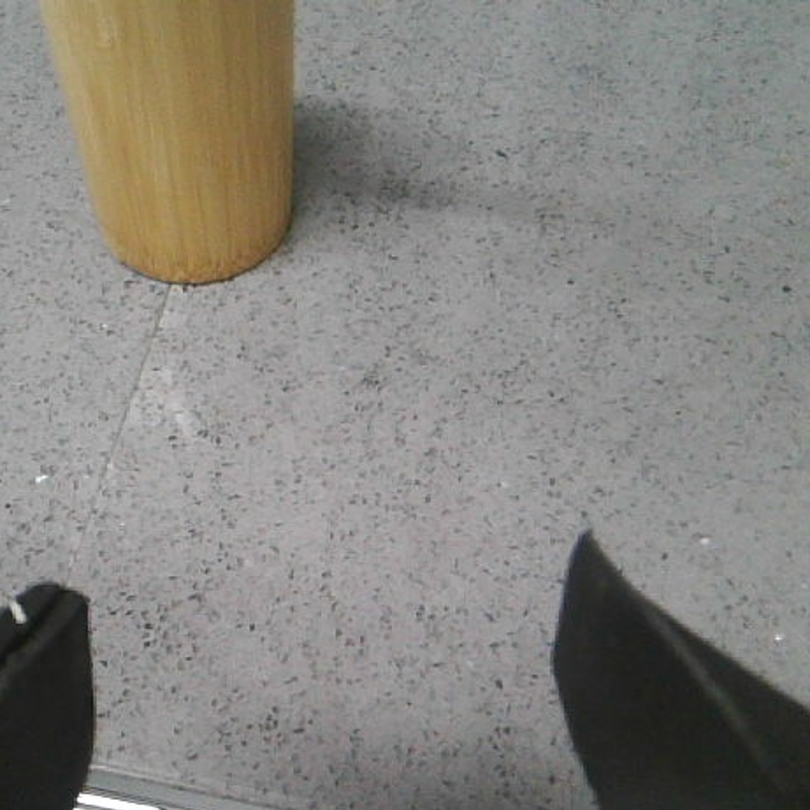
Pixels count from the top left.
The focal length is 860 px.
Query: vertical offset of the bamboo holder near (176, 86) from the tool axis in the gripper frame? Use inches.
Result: It's 2.7 inches up in the gripper's frame.
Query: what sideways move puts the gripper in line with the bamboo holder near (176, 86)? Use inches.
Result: Best guess: 1.7 inches left.
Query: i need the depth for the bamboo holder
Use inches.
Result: The depth is 10.4 inches.
